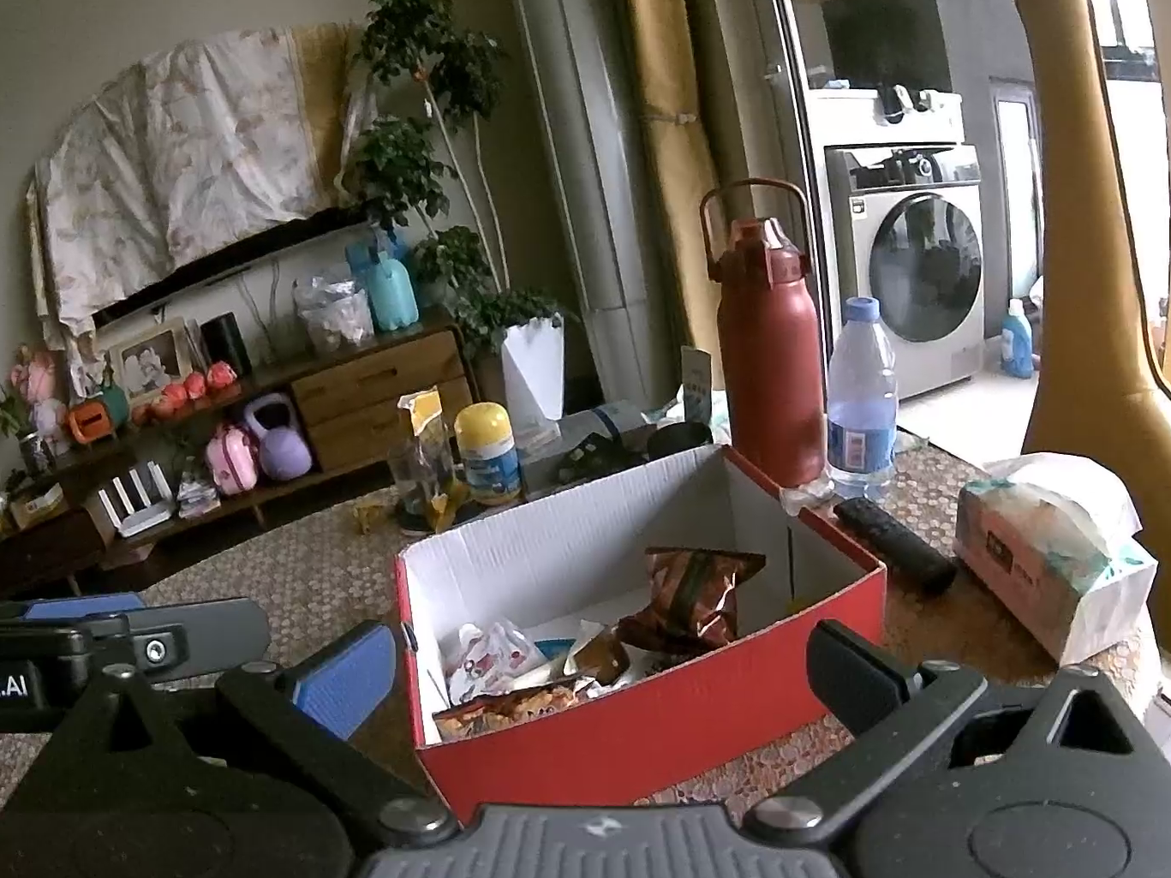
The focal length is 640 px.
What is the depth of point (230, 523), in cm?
188.7
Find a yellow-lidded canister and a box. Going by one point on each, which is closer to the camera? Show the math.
Yellow-lidded canister: pixel (486, 444), depth ≈ 67.7 cm
Box: pixel (558, 560), depth ≈ 50.5 cm
Compare the depths: 50.5 < 67.7
Answer: box
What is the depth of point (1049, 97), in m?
0.528
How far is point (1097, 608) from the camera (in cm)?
31.6
